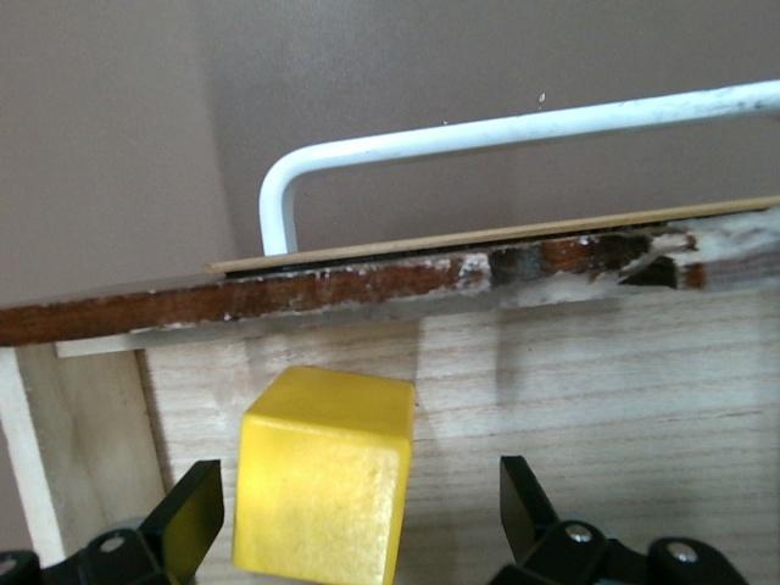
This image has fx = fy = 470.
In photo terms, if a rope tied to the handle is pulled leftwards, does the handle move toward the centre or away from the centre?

Toward the centre.

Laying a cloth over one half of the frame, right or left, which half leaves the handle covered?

Right.

